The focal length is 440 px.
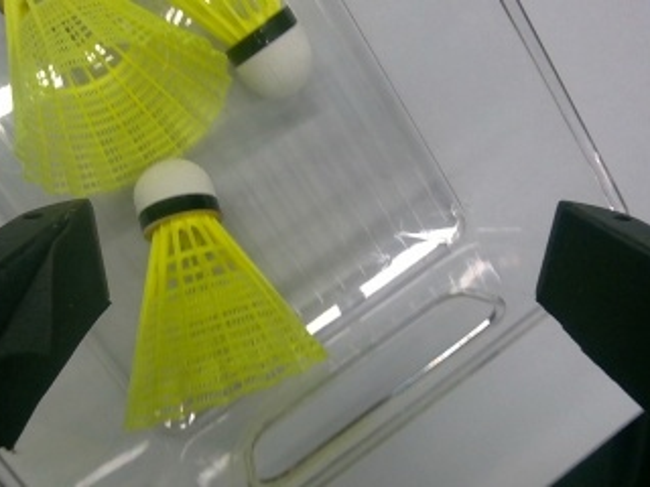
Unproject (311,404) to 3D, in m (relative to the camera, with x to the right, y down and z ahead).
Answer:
(-0.006, 0.066, 0.181)

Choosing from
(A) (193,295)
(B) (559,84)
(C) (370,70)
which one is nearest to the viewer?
(A) (193,295)

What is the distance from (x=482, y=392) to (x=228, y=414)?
4.42 inches

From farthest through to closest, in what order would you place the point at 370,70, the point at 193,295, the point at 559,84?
the point at 559,84
the point at 370,70
the point at 193,295

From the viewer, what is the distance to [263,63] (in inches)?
5.57

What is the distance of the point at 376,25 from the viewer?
178 mm

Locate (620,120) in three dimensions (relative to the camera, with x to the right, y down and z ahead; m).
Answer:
(0.137, -0.057, 0.211)

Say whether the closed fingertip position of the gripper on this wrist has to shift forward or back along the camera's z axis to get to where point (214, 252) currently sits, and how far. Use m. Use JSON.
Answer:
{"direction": "forward", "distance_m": 0.031}

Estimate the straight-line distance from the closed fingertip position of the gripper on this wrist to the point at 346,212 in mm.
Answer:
73

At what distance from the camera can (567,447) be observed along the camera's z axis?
0.214 m

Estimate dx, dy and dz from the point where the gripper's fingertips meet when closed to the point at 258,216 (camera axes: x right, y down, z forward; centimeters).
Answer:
(-2.5, -0.6, 6.3)

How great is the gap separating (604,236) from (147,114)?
5.36 inches

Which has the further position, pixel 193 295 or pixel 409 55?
pixel 409 55

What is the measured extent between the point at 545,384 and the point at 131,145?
0.673ft

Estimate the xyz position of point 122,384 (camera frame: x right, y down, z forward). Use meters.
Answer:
(-0.076, 0.053, 0.162)

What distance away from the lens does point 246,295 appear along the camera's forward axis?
142 millimetres

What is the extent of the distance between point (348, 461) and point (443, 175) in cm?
12.8

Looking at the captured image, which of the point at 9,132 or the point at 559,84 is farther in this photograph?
the point at 559,84

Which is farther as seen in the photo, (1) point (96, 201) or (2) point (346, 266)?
(2) point (346, 266)

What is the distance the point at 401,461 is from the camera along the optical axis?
0.633 ft

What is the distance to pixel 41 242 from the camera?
67 mm

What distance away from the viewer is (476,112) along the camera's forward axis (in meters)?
0.192

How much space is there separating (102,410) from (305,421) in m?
0.079

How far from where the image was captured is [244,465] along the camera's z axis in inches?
6.90

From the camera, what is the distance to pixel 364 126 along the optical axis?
18.0cm

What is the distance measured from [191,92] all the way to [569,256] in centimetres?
12.0

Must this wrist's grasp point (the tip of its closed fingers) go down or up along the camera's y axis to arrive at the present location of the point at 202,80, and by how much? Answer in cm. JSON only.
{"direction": "up", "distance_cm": 4.8}
